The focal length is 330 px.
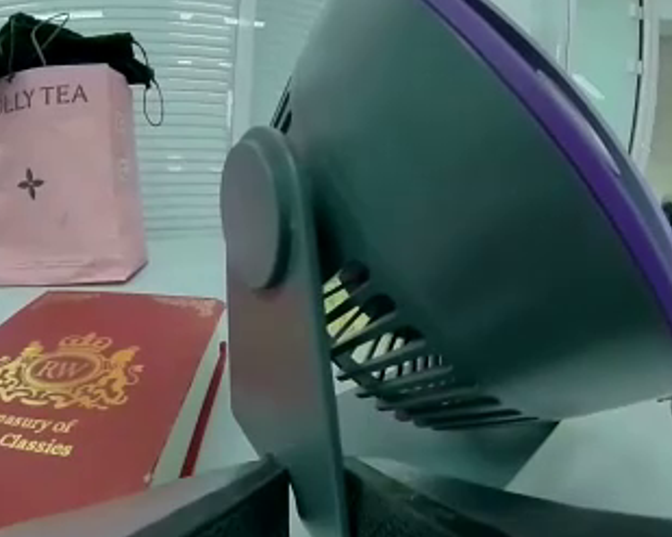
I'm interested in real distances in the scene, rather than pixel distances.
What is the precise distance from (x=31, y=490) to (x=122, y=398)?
2.41 inches

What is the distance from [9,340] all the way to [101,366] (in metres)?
0.09

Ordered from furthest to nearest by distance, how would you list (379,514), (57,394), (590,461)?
1. (590,461)
2. (57,394)
3. (379,514)

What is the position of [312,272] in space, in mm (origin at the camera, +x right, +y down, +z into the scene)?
(-6, 1, 84)

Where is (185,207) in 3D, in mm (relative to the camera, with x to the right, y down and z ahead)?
(-299, -127, 619)

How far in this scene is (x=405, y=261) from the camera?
7.6cm

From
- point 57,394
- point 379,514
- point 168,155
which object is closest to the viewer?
point 379,514

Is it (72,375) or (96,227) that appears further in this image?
(96,227)

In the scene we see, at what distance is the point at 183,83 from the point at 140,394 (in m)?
0.61

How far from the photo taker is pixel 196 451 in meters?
0.16

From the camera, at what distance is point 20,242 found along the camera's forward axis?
0.31 meters

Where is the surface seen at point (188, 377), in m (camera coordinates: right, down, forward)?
(-0.079, 0.057, 0.158)

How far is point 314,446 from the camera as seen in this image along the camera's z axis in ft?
0.28

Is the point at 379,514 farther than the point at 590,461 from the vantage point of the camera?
No

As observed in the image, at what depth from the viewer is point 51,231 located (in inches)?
12.67

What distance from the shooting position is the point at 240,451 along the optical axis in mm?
167

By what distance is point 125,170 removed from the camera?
14.59 inches

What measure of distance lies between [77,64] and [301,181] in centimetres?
44.4

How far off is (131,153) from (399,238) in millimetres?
463

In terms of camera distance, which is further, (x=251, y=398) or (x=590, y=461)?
(x=590, y=461)

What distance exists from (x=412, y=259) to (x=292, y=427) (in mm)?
62

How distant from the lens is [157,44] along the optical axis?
0.50m

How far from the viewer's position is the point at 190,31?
0.52 meters
